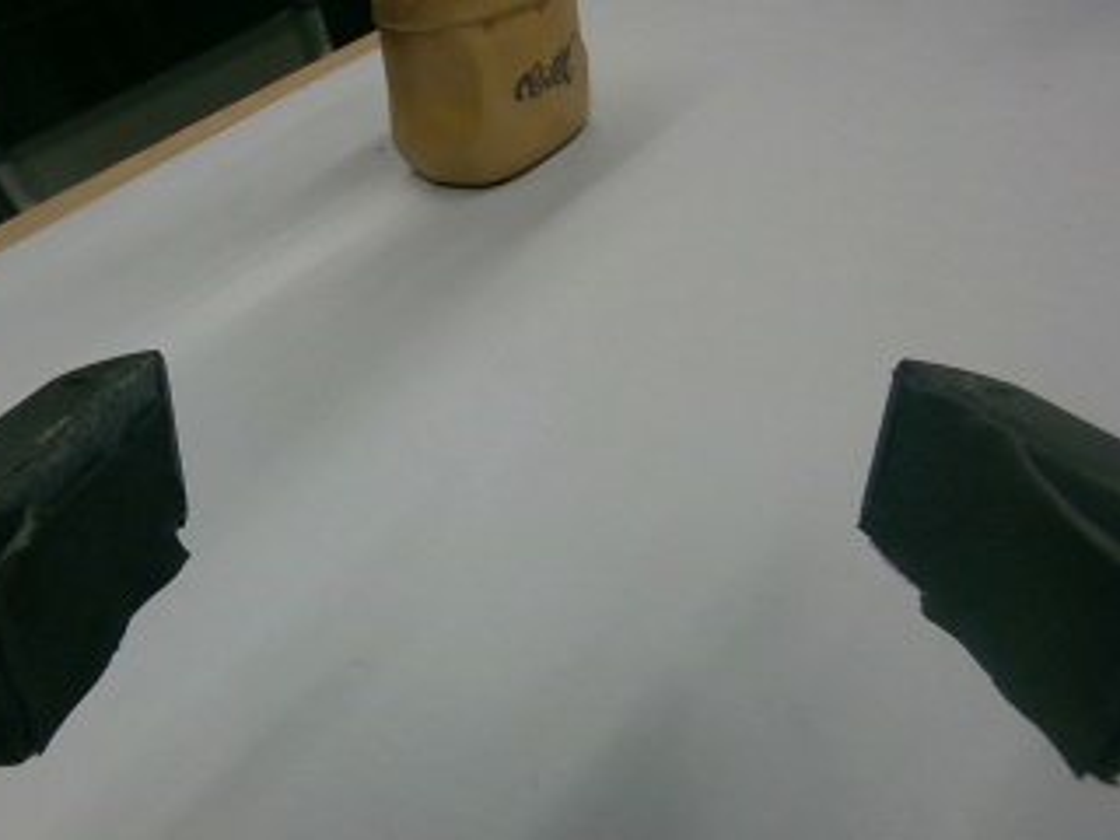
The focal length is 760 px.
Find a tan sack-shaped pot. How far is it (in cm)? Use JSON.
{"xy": [488, 57], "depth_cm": 26.7}
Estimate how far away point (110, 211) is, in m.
0.371
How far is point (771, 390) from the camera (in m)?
0.189
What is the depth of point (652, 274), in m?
0.235
